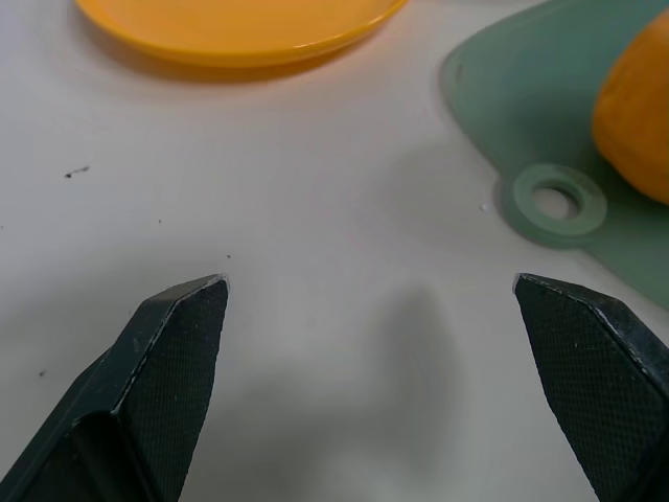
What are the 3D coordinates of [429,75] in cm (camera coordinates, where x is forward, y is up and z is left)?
(20.9, 9.0, -4.8)

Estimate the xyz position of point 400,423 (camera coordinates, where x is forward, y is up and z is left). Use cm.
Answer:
(11.8, -4.9, -1.9)

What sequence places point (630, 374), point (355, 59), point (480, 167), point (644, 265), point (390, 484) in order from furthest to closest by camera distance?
point (355, 59)
point (480, 167)
point (644, 265)
point (390, 484)
point (630, 374)

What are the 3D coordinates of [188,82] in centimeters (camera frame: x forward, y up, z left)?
(20.6, 8.6, 7.4)

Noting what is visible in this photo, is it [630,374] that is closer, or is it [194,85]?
[630,374]

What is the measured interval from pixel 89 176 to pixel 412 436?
6.32 inches

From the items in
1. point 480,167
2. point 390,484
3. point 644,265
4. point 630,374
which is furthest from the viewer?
point 480,167

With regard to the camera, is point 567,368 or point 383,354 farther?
point 383,354

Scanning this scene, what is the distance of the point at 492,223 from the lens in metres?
0.158

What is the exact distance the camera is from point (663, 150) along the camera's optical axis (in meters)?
0.133

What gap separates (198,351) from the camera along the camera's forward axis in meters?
0.080

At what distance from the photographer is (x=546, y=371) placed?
0.088 m

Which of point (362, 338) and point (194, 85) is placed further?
point (194, 85)

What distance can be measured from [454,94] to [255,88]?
97 mm

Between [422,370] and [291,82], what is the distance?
155 mm

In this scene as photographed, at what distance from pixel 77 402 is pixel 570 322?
8.5cm

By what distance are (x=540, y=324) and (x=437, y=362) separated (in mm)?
43

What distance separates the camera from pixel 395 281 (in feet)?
0.469

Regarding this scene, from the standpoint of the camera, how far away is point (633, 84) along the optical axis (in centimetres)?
13.6

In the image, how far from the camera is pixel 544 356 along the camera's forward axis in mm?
89

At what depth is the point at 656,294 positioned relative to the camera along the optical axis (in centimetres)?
13.8

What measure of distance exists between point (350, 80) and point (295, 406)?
160 millimetres

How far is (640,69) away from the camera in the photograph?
5.26 inches
